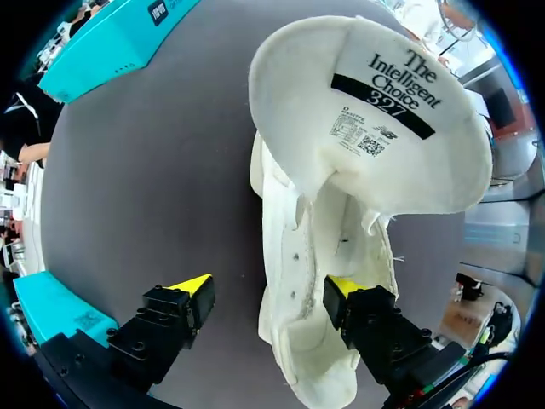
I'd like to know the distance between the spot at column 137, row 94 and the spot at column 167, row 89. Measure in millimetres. Roughly 59 millimetres.
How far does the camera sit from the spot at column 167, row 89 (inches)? Close to 6.9 inches.
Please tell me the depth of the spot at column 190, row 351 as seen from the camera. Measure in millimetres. Its depth is about 169 millimetres.
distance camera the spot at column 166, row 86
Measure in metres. Estimated at 0.176 metres.
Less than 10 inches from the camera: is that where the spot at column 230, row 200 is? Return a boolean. true
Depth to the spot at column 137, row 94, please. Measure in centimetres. About 17.2 centimetres.
